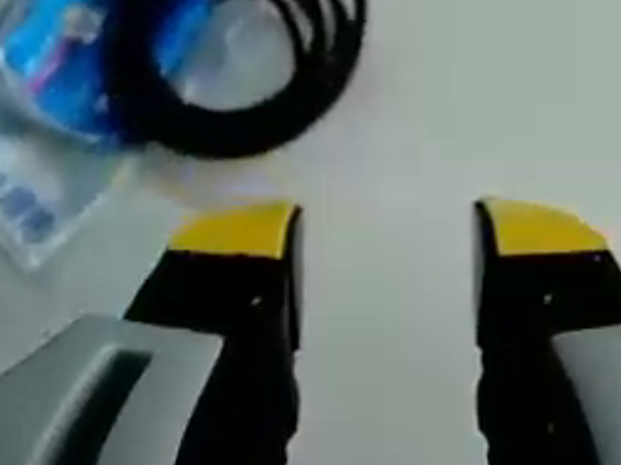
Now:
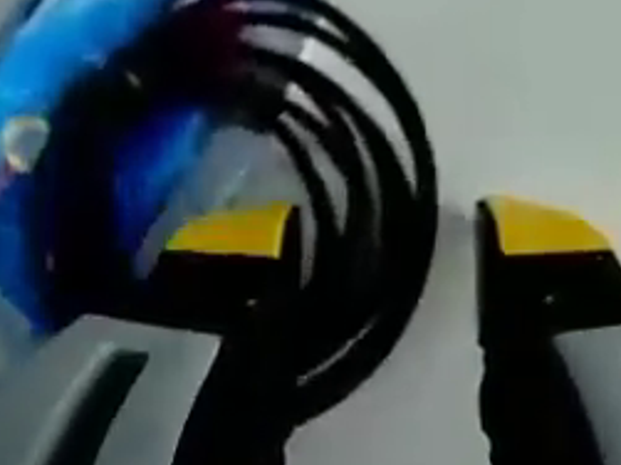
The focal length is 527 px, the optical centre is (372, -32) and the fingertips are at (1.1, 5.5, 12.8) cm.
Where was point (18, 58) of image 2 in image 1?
out of view
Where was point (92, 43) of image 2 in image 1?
out of view
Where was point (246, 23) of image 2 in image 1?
out of view
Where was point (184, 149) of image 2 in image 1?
[198, 16]
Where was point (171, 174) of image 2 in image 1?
[190, 34]
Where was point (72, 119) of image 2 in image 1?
[119, 0]
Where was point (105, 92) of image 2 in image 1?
out of view
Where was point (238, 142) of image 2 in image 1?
[237, 7]
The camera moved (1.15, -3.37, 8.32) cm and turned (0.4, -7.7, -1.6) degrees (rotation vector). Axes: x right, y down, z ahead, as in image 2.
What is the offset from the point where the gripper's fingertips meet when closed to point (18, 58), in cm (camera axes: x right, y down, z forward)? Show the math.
Same point in image 1: out of view, so can't triangulate
Depth by eye ~ 14.1 cm
Right of the camera ~ -11.5 cm
Down from the camera ~ 2.9 cm
Offset = (right, down, depth) - fingertips = (-11.5, 2.9, 14.1) - (1.1, 5.5, 12.8) = (-12.6, -2.6, 1.3) cm
If I closed now, would that point be between the fingertips? no
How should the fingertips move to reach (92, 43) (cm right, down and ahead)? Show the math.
Same point in image 1: out of view, so can't triangulate
Depth by eye ~ 15.4 cm
Right of the camera ~ -9.2 cm
Down from the camera ~ 2.5 cm
Offset = (right, down, depth) - fingertips = (-9.2, 2.5, 15.4) - (1.1, 5.5, 12.8) = (-10.3, -3.0, 2.6) cm
If I closed now, would that point be between the fingertips? no
